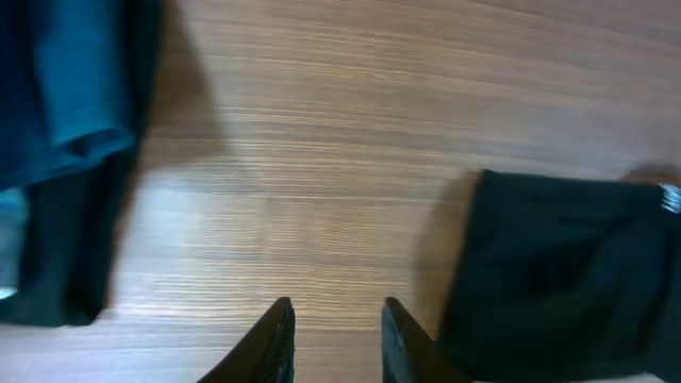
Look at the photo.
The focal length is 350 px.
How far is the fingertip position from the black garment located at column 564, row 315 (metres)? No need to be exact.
~0.29 m
